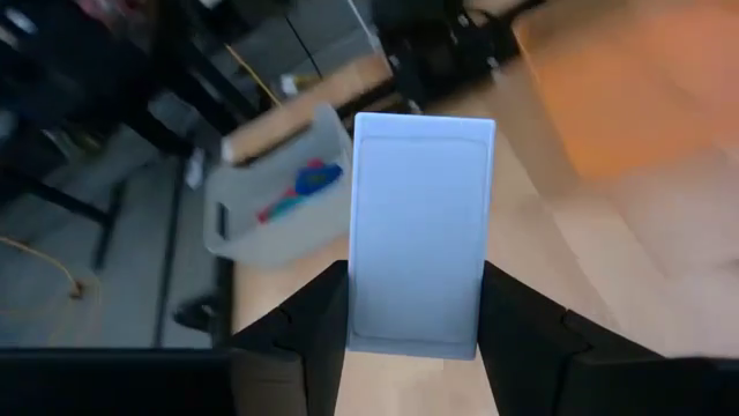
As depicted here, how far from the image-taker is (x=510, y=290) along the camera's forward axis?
0.276 ft

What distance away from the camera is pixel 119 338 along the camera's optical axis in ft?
6.133

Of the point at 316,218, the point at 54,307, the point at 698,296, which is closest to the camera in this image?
the point at 698,296

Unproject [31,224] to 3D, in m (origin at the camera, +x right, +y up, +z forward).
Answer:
(-2.867, -0.108, 3.106)

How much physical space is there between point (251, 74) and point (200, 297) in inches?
85.95

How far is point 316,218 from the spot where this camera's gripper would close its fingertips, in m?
0.310

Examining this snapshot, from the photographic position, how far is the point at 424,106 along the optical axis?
46.9 cm

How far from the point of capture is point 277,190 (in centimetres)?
52.9

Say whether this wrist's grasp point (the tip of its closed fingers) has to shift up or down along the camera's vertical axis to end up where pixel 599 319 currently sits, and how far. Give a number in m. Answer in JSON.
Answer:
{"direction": "down", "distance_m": 0.065}

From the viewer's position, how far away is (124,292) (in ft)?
6.691

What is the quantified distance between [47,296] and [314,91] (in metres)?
2.807

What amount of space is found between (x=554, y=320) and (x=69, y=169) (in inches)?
165.90

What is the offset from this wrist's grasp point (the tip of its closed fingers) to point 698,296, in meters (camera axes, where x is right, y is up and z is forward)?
(0.225, -0.042, 0.158)

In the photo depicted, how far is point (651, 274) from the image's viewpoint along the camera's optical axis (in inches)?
11.27

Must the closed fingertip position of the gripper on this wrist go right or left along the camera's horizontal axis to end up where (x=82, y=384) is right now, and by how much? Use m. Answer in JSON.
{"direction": "left", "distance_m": 0.038}

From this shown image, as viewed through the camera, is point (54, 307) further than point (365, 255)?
Yes

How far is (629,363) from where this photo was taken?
0.047 metres

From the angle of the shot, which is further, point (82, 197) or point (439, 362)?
point (82, 197)

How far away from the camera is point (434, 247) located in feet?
0.301

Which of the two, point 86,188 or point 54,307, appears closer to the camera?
point 54,307

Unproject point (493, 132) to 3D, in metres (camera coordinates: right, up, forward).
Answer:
(0.029, 0.019, 0.089)

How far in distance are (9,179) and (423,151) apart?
9.296ft

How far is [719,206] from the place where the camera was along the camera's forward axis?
288 mm

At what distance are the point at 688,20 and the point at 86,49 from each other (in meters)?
1.961

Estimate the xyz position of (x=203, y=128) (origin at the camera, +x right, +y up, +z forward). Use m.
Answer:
(-1.114, 0.547, 2.452)

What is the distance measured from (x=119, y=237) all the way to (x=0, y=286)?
53.26 inches

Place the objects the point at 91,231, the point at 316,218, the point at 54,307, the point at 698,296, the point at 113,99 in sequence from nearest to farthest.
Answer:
the point at 698,296 → the point at 316,218 → the point at 113,99 → the point at 54,307 → the point at 91,231
